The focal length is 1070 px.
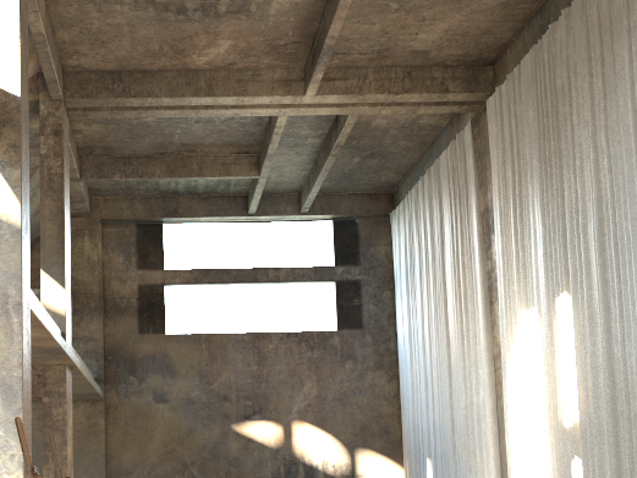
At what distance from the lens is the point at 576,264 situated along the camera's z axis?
1673 cm

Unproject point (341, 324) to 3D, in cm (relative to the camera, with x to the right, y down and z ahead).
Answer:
(63, 234, 2948)

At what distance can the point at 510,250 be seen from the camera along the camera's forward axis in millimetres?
19726

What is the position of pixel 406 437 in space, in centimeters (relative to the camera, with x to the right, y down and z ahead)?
(227, 510, 2769)

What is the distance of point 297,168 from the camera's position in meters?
27.3

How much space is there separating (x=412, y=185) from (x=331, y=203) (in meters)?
2.83

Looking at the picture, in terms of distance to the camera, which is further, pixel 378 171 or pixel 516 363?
pixel 378 171

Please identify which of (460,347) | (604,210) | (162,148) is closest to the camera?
(604,210)

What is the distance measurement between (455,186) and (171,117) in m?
6.15

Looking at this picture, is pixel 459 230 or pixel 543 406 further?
pixel 459 230

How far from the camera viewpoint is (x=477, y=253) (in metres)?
21.7

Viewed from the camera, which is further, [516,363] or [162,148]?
[162,148]

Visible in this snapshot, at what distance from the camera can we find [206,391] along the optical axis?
2857cm

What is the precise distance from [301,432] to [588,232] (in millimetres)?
14158

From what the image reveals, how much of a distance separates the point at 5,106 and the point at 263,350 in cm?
1739

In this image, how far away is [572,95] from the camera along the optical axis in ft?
55.4

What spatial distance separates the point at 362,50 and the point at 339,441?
1235cm

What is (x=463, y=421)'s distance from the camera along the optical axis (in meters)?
22.6

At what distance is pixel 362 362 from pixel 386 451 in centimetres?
249

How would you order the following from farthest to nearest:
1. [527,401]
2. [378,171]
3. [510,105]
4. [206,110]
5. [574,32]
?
1. [378,171]
2. [206,110]
3. [510,105]
4. [527,401]
5. [574,32]

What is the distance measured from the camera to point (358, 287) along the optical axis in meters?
29.8

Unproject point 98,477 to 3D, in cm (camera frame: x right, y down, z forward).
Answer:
(-574, 624, 2736)

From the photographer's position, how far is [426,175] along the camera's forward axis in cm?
2584
